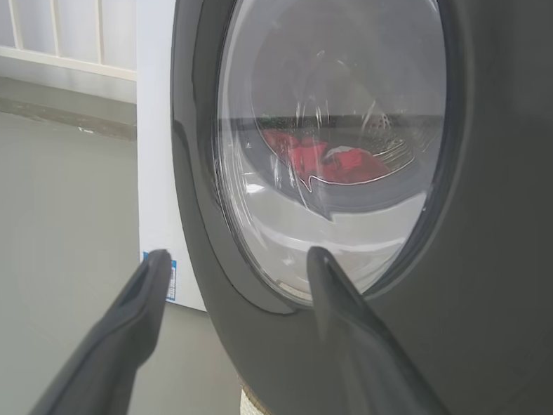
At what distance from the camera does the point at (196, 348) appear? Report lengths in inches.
Approximately 22.5 in

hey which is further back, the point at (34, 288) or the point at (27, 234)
The point at (27, 234)

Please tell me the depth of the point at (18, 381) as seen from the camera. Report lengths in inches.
Approximately 17.1 in

